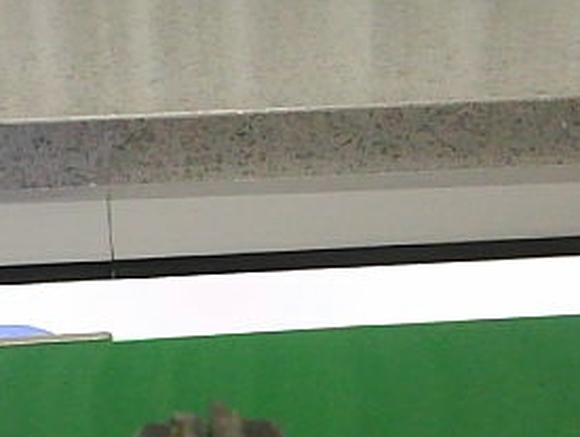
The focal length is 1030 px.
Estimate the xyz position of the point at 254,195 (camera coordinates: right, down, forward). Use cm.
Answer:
(-2.0, -1.3, 57.0)

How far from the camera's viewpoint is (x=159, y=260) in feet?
1.914

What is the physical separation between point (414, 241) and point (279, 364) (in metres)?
0.248

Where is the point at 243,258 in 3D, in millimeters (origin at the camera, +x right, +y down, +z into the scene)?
(-26, 23, 588)

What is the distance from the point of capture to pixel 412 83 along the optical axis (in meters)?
0.586

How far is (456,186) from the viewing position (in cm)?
58.3

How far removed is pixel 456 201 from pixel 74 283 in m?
0.217

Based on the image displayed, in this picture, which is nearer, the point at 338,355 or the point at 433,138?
the point at 338,355

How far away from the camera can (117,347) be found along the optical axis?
37.2 centimetres

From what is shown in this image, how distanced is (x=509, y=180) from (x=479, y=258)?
0.049 meters

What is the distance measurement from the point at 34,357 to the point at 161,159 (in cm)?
20.1

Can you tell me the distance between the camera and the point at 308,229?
584 millimetres

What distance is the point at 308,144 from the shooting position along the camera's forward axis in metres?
0.554

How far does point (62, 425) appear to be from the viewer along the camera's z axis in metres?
0.330

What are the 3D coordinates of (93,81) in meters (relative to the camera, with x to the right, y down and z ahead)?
(-0.114, -0.080, 0.596)

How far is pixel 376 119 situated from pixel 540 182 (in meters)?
0.104

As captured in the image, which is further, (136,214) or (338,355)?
(136,214)

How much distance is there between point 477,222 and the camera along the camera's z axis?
595 millimetres

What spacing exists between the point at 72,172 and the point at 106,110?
0.037m

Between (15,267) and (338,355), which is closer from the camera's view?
(338,355)

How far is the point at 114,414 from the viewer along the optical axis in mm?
335
